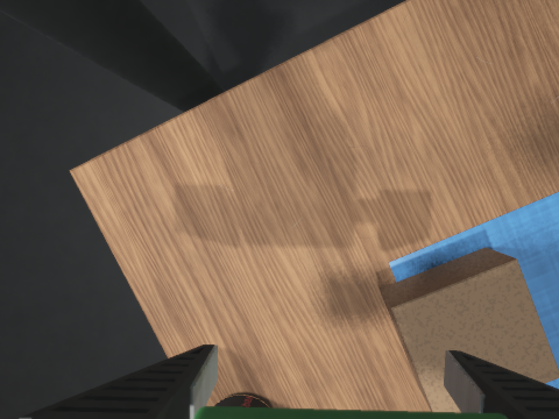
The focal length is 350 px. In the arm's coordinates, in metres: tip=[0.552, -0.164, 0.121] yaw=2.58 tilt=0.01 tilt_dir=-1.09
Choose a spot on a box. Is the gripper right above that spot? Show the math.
Box: pixel (469, 320)
Spot straight below the gripper: (323, 285)
Offset right in the picture ~ 0.086 m
Offset up in the picture ~ -0.006 m
Picture right, in the arm's axes = (cos(yaw), sin(yaw)) = (cos(2.58), sin(2.58)) = (-0.846, 0.533)
Picture up, in the arm's axes = (-sin(yaw), cos(yaw)) = (-0.533, -0.846)
Move = offset right * picture right + offset up * picture up = 0.086 * (-0.846, 0.533) + (-0.006) * (-0.533, -0.846) = (-0.070, 0.051) m
Goal = tip + move = (0.552, -0.164) + (-0.070, 0.051) = (0.482, -0.113) m
Length of the move = sqrt((-0.070)**2 + 0.051**2) = 0.087 m
Lined up (within 0.02 m)? 0.087 >= 0.02, so no
